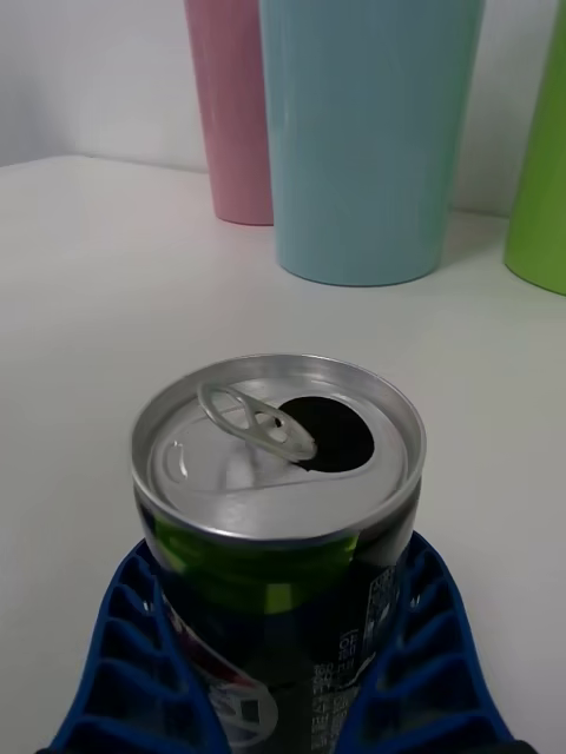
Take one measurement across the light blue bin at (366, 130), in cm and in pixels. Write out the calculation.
Physical size ≈ 14.0 cm
Edge pixels: (269, 143), (459, 143)
Apparent size = 459 − 269 = 190 px
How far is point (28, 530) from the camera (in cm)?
19.1
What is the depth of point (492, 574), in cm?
16.7
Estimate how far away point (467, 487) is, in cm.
20.1
